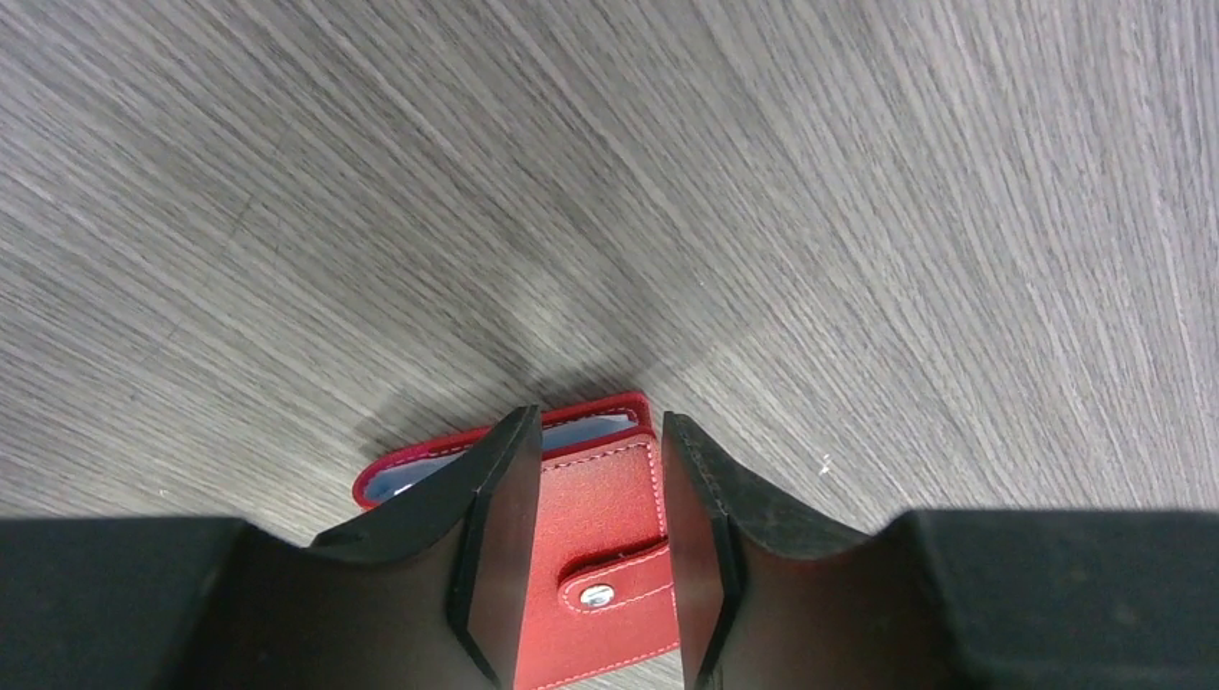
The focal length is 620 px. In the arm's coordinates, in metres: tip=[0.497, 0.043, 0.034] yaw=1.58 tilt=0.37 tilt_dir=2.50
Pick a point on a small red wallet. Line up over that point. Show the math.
Small red wallet: pixel (598, 597)
Going straight down, the gripper lands at: (586, 395)
Error right in the image ≈ -0.001 m
Error up in the image ≈ -0.061 m
Image right, in the arm's axes = (cos(yaw), sin(yaw)) = (cos(1.58), sin(1.58)) = (-0.009, 1.000)
Image up, in the arm's axes = (-sin(yaw), cos(yaw)) = (-1.000, -0.009)
Move = error right × image right + error up × image up = -0.001 × (-0.009, 1.000) + (-0.061) × (-1.000, -0.009) = (0.061, 0.000) m
Goal = tip + move = (0.497, 0.043) + (0.061, 0.000) = (0.558, 0.043) m
Length of the move = √(0.061² + 0.000²) = 0.061 m
Already lined up (within 0.02 m)? 0.061 ≥ 0.02, so no
